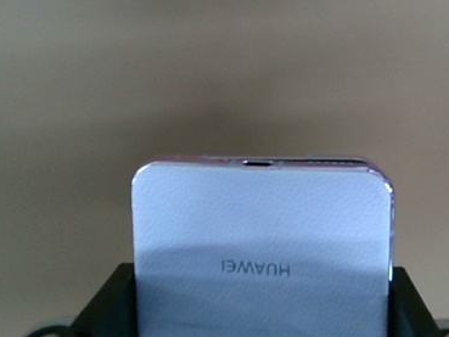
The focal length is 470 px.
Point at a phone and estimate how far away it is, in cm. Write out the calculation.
Pixel: (262, 254)
Edge pixels: (135, 273), (391, 273)
Size in pixels = 391 - 135 = 256 px
Actual size ≈ 7.0 cm
Depth = focal length · actual size / size in pixels = 470 · 7.0 / 256 = 12.9 cm
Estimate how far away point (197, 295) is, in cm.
12.7
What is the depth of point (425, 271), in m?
0.40
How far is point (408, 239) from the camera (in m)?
0.39
